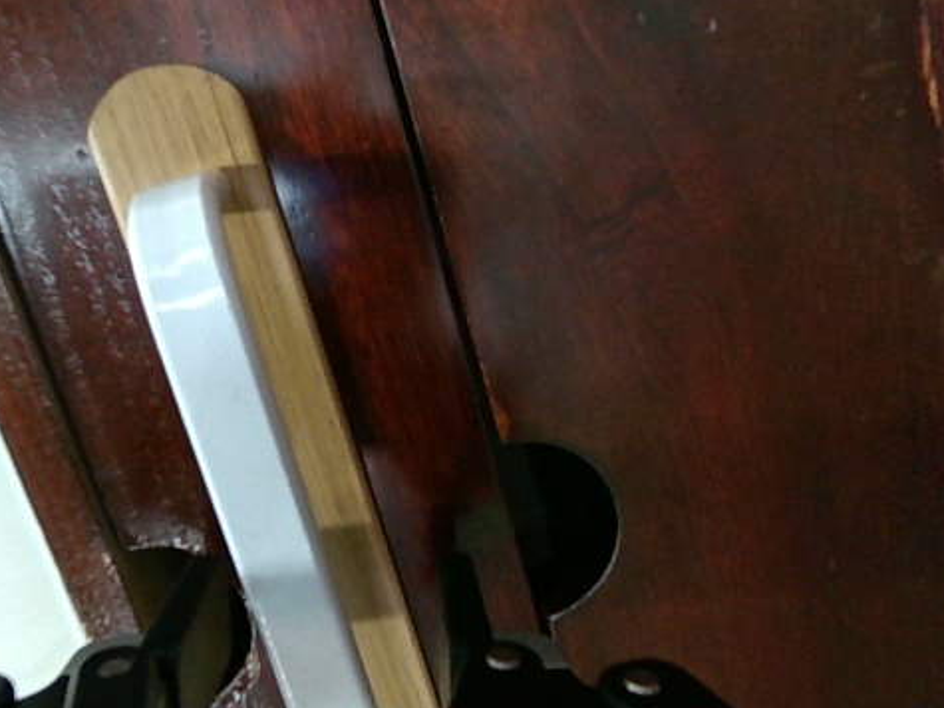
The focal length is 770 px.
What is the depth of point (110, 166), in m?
0.141
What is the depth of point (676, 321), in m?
0.154
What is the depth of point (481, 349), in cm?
15.4
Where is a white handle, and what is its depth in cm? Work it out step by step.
Pixel: (179, 251)
Edges: (211, 497), (297, 472)
Apparent span = √((297 - 211)² + (497 - 472)²) = 90 px
Physical span ≈ 1.5 cm
Distance = focal length × physical span / apparent span = 770 × 1.5 / 90 = 12.8 cm
